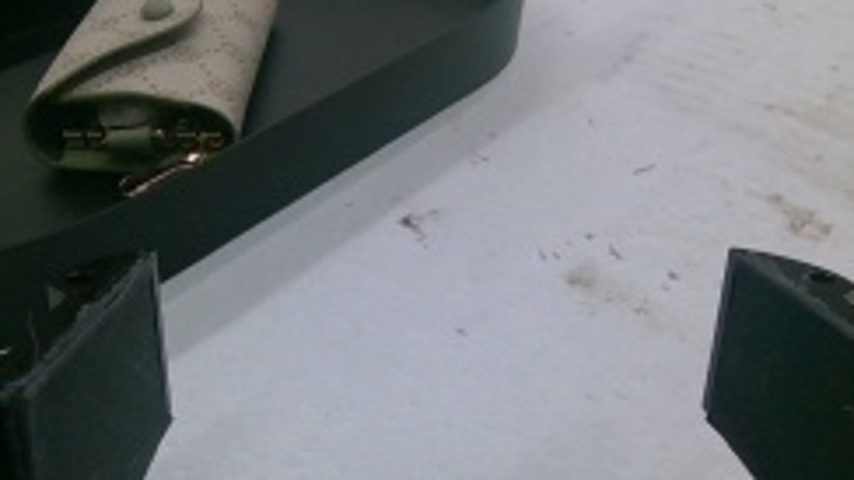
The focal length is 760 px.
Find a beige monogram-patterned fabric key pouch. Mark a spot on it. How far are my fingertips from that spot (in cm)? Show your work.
Where the fingertips would meet: at (436, 337), depth ≈ 11.4 cm
Beige monogram-patterned fabric key pouch: at (138, 110), depth ≈ 22.3 cm
Ahead = object depth - fingertip depth = 22.3 - 11.4 = 10.9 cm
Right of the fingertips ≈ -7.8 cm
Down from the fingertips ≈ -6.0 cm
Total distance = sqrt(ahead^2 + right^2 + down^2) = sqrt(10.9^2 + (-7.8)^2 + (-6.0)^2) = 14.7 cm
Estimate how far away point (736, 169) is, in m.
0.245
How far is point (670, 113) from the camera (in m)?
0.268
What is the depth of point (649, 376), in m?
0.182
